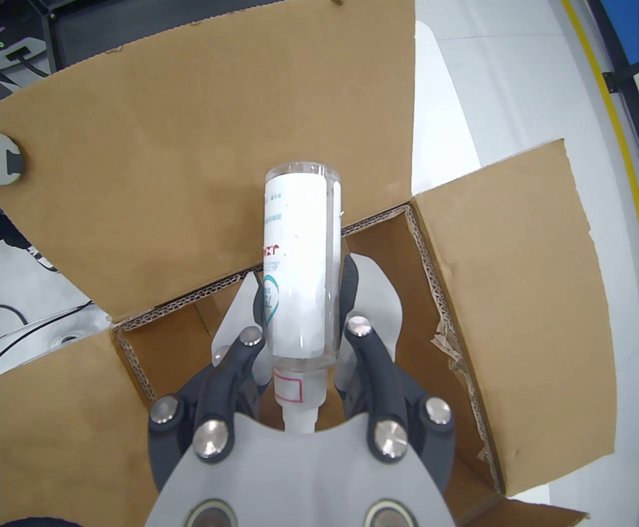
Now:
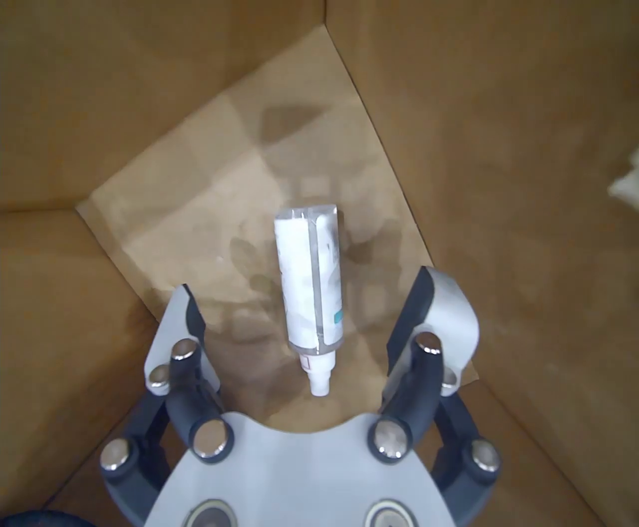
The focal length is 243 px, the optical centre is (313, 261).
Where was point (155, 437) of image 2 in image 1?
on the gripper
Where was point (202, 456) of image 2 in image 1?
on the gripper
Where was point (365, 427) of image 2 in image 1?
on the gripper
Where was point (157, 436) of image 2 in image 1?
on the gripper
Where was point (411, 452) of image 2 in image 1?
on the gripper
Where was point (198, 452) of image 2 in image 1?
on the gripper
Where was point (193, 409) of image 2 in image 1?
on the gripper
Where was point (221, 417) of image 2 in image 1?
on the gripper
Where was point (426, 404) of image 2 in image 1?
on the gripper
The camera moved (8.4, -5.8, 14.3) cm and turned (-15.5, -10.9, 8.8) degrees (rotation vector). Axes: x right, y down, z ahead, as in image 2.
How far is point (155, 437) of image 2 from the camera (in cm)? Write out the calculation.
In image 1: it moves with the camera, so can't triangulate
Depth by eye ≈ 7.5 cm
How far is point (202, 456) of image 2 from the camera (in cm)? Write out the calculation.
In image 1: it moves with the camera, so can't triangulate
Depth by eye ≈ 5.2 cm
